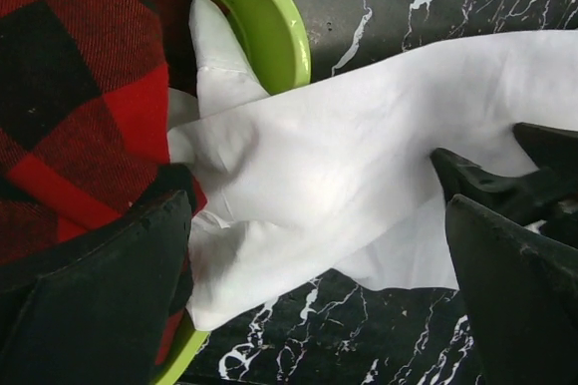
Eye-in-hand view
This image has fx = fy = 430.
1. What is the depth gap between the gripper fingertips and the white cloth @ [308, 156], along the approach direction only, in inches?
2.4in ahead.
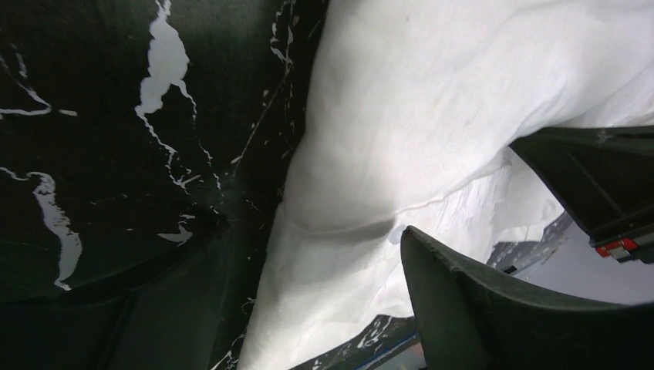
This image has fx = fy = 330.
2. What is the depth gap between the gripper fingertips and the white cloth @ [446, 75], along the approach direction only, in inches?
1.2in ahead.
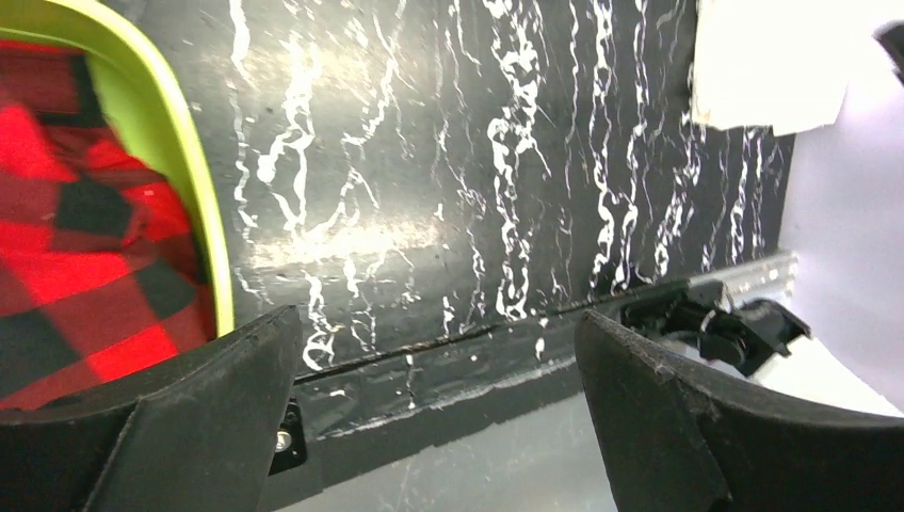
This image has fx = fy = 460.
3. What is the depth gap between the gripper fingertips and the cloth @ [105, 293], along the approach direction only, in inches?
2.2in ahead.
